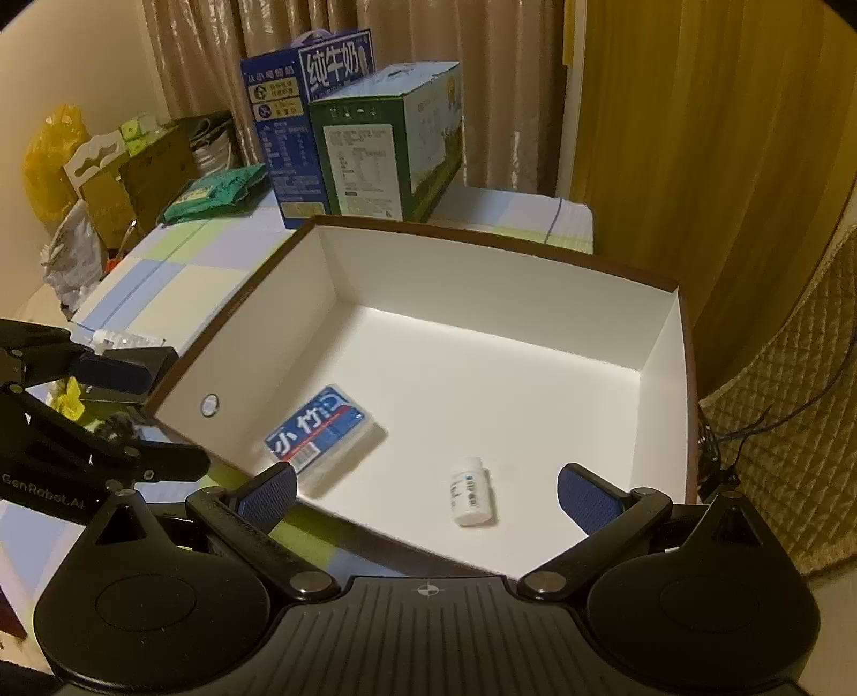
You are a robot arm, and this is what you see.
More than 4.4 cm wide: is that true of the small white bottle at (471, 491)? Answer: no
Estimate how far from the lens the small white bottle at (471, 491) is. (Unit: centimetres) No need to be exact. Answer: approximately 28 cm
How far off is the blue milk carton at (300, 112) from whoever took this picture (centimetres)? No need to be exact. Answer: approximately 41 cm
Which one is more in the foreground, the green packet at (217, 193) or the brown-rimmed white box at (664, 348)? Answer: the brown-rimmed white box
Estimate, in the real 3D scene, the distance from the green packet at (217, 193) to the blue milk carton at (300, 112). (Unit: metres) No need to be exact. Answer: approximately 0.29 m
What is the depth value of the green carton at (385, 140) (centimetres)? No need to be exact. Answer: approximately 42 cm
